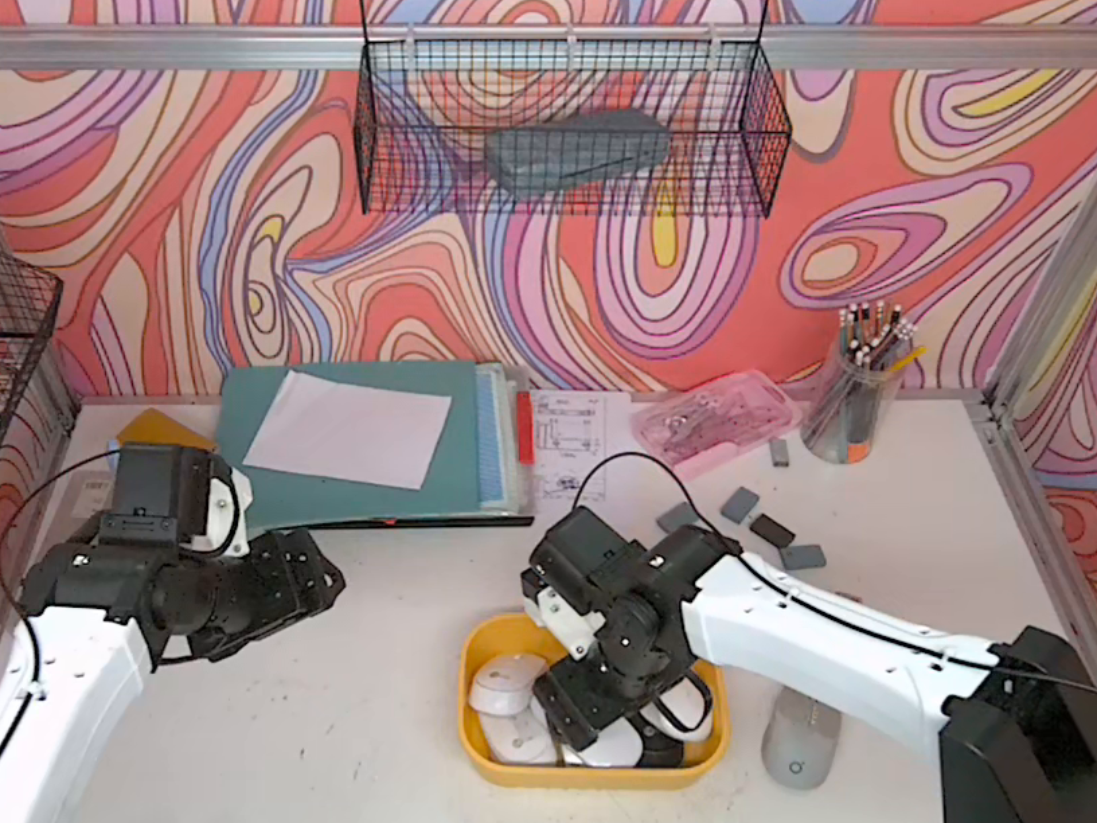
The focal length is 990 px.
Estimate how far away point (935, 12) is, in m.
0.918
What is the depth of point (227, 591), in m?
0.686
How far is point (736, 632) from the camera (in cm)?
60.1
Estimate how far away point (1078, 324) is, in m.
1.125
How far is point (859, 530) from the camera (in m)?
1.107
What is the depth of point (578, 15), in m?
0.918
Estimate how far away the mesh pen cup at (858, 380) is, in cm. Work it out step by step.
Opposite edges: (832, 461), (883, 300)
Real size ≈ 19.4 cm
Size in pixels = √((883 - 832)² + (461 - 300)²) = 169 px
Depth = focal length · real size / size in pixels = 990 · 19.4 / 169 = 113.6 cm
